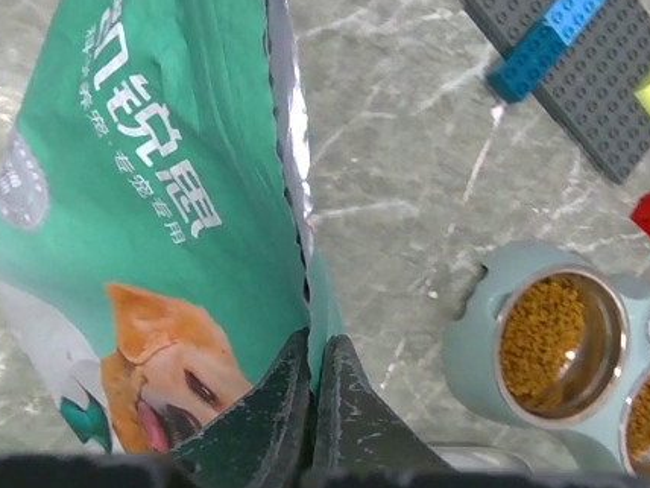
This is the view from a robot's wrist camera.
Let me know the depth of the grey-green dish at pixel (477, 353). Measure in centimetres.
50.9 centimetres
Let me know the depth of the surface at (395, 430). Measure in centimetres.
8.7 centimetres
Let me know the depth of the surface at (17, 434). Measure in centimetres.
44.1 centimetres
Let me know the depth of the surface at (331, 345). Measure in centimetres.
12.9 centimetres
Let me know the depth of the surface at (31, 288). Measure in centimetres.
25.4 centimetres
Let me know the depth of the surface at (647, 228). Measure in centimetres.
59.6 centimetres
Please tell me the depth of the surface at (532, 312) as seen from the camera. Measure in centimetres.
53.2 centimetres
